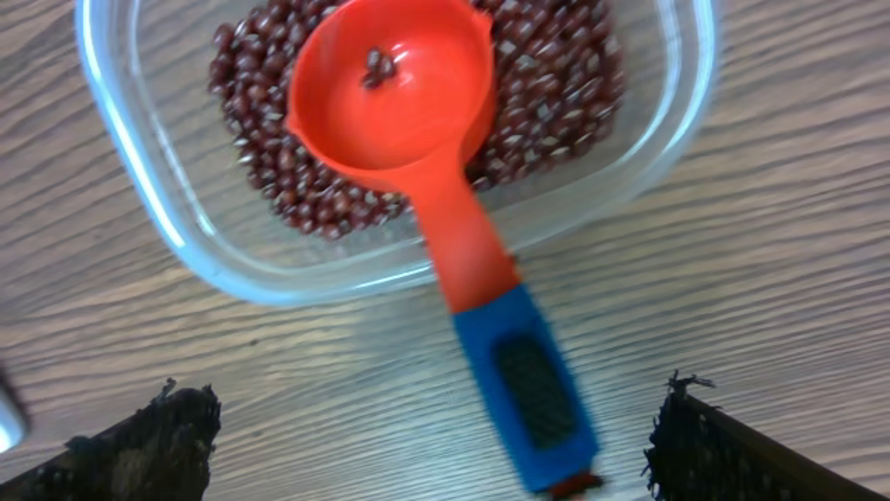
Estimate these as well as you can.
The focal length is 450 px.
In this image, the scoop at <397, 132> sits on the gripper's left.
The along-axis distance from the fingertips to the scoop at <397, 132> works out to 0.07 meters.
In the camera picture, the vertical way to aim at the scoop at <397, 132> is up.
